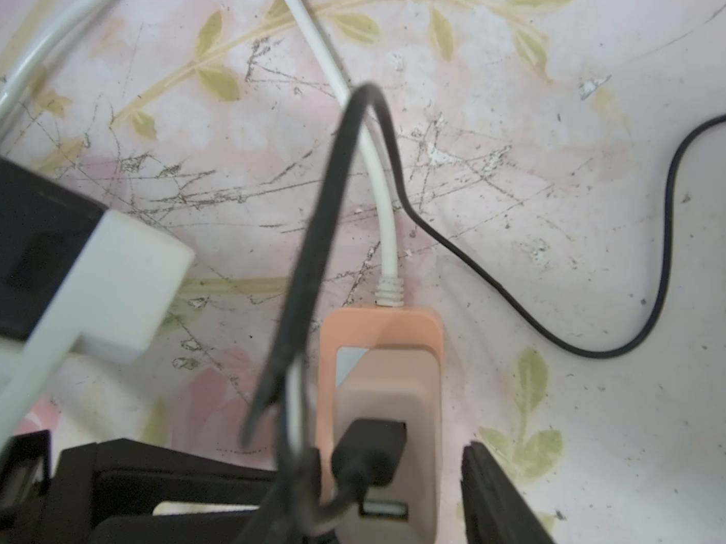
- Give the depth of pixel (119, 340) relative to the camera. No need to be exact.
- 8 centimetres
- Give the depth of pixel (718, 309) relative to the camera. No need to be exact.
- 13 centimetres
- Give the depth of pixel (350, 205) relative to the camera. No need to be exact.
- 17 centimetres
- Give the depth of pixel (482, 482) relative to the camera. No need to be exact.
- 8 centimetres
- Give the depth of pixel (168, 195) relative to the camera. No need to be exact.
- 20 centimetres
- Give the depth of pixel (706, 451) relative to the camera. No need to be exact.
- 13 centimetres
